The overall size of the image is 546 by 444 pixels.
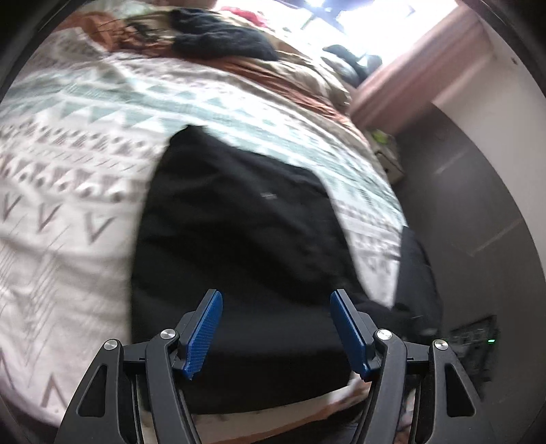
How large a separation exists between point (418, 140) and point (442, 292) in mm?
1294

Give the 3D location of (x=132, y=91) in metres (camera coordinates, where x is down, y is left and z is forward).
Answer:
(-0.328, 0.316, 0.305)

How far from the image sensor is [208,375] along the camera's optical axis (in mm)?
131

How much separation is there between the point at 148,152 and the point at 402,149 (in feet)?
6.520

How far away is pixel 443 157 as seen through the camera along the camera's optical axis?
47.57 inches

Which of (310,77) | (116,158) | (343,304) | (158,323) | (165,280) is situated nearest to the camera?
(343,304)

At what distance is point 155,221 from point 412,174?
1.884 meters

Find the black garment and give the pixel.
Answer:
(239, 239)

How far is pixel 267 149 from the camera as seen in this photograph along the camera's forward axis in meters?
0.440

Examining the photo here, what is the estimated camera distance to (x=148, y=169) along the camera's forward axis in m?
0.251

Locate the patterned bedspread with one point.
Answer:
(68,171)

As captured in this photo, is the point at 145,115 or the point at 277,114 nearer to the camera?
the point at 145,115

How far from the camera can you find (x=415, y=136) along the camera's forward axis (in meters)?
1.430

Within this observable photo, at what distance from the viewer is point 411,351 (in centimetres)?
6.3

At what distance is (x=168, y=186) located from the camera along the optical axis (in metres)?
0.214

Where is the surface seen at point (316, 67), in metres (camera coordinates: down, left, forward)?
(-1.004, -0.249, 0.924)

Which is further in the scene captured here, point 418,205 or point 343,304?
point 418,205

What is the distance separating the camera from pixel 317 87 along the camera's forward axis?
2.792 feet

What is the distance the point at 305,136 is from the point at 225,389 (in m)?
0.649
